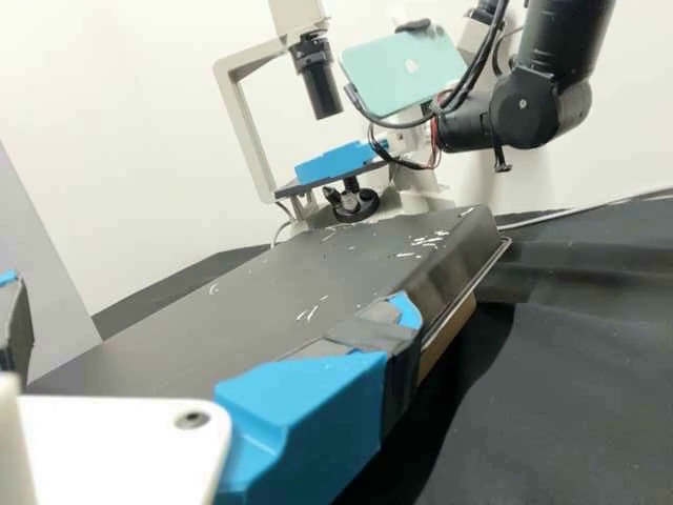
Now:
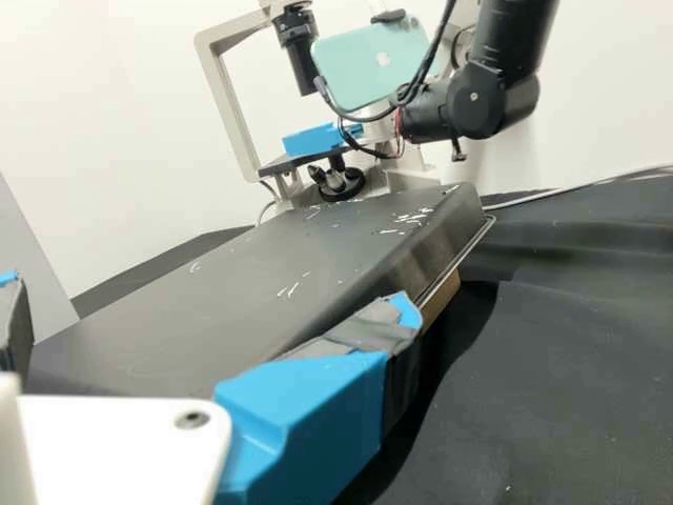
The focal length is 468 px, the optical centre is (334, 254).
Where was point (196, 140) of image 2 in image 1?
[213, 162]
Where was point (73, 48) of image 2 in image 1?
[96, 75]
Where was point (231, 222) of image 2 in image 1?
[248, 240]
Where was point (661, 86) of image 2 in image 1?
out of view
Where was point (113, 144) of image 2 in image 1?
[133, 166]
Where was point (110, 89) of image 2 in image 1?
[131, 114]
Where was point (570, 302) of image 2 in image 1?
[588, 325]
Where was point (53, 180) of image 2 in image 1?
[75, 202]
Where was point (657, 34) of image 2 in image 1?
[670, 56]
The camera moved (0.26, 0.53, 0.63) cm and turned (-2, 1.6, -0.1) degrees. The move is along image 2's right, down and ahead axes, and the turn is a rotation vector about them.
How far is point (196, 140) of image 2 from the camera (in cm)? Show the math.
Match in image 1: (213, 162)
Lens distortion: small
Corrected for the turn = (213, 162) rotated by (2, -1.6, 0.1) degrees = (198, 144)
Parallax in y = 144 − 140 = 4 px, too small to triangulate
Estimated depth ≈ 115.0 cm
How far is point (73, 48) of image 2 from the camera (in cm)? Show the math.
Match in image 1: (96, 75)
Lens distortion: small
Corrected for the turn = (96, 75) rotated by (2, -1.6, 0.1) degrees = (76, 53)
Parallax in y = 53 − 48 = 5 px, too small to triangulate
Estimated depth ≈ 107.3 cm
